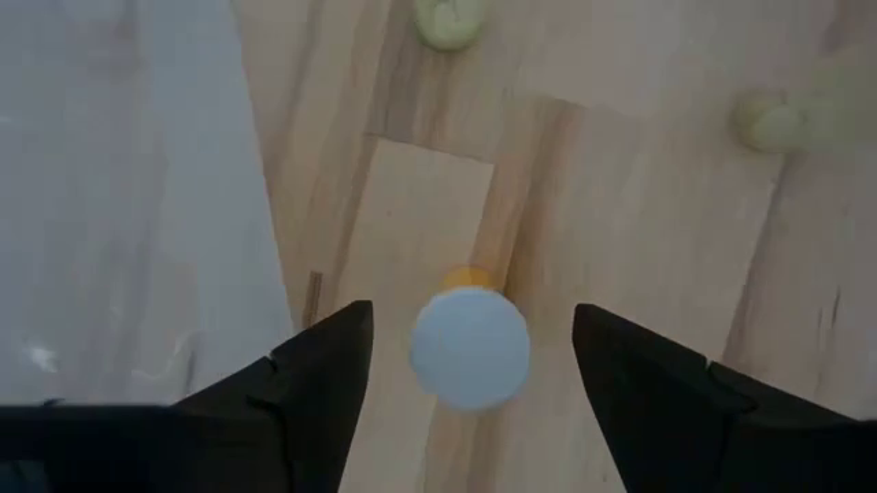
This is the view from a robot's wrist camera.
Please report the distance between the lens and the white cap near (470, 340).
10 cm

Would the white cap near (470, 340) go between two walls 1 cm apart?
no

